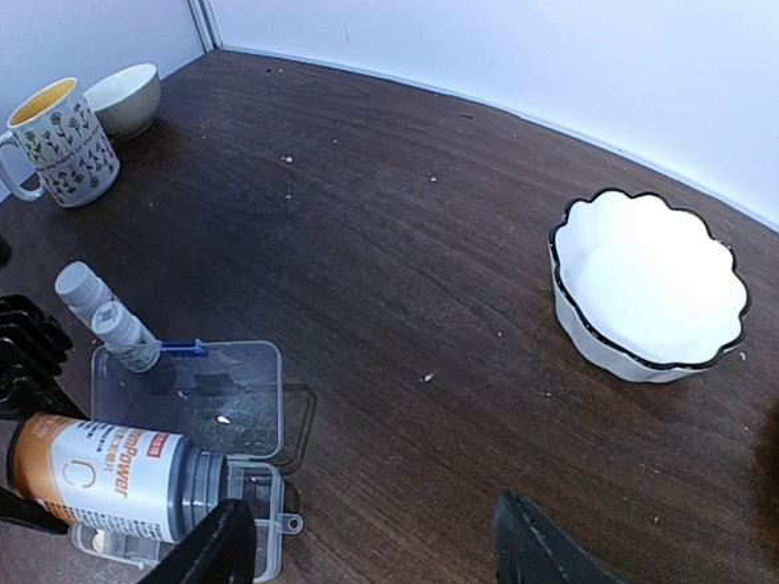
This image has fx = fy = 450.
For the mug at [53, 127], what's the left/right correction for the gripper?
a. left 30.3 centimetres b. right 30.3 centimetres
a
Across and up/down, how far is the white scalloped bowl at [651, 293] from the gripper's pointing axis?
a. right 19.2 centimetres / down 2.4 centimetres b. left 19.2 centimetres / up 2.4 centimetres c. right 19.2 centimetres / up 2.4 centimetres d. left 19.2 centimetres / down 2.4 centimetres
a
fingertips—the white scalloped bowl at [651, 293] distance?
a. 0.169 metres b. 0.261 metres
b
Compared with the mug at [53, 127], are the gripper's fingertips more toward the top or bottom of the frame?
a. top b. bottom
b
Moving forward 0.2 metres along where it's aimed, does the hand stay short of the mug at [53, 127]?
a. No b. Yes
b
